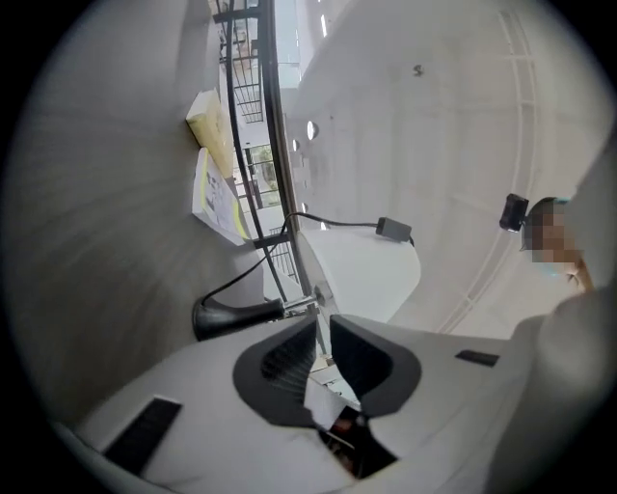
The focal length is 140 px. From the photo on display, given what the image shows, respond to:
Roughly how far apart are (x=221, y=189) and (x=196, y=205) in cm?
15.7

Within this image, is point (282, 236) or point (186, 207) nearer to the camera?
point (186, 207)

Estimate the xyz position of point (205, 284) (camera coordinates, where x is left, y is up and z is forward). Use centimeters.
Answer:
(19.4, -6.9, 22.4)

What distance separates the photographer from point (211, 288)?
240 mm

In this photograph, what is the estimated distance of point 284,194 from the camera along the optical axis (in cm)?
75.6

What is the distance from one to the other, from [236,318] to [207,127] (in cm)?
41.3

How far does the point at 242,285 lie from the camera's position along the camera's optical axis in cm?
43.0

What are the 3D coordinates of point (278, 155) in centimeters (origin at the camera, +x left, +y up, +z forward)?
(18.1, 46.6, 66.9)

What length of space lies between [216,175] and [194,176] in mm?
104

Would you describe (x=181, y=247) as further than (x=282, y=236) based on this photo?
No

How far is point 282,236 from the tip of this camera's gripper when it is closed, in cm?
81.1

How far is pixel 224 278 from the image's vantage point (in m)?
0.31

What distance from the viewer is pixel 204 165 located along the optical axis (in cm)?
26.5

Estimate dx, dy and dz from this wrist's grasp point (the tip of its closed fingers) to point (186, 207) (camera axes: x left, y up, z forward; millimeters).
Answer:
(235, 122, 97)

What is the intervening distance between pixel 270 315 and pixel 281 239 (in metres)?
0.70

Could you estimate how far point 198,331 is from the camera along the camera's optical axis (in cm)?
15.8

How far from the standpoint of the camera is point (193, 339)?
142 mm

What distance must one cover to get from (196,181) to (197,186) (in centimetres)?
1.4

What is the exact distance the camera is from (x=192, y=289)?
0.18 meters

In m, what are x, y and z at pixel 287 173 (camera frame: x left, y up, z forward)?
(0.133, 0.382, 0.707)

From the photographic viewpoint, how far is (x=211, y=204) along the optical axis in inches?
11.21

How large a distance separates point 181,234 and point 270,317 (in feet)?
0.65
